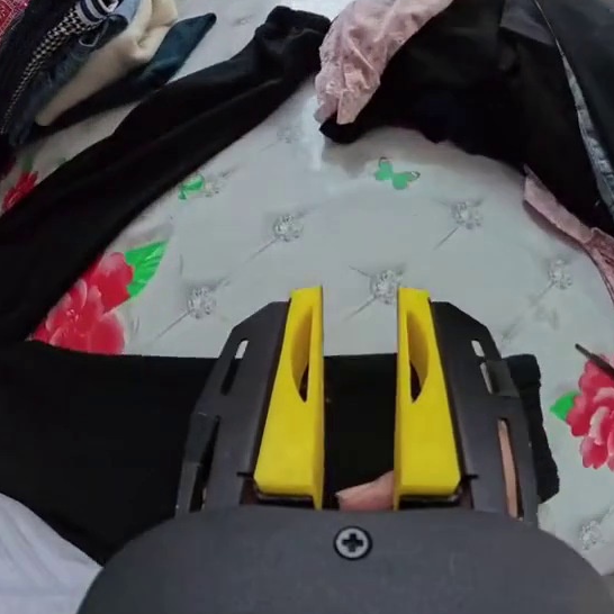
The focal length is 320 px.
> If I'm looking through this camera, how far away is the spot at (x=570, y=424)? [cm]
32.3cm.
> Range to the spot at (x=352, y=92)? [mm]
400mm.
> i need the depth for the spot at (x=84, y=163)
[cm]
52.6cm.
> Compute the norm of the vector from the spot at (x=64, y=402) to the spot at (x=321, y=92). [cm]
63.4cm.
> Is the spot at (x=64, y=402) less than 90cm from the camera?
Yes.
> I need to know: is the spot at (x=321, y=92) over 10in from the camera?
Yes.
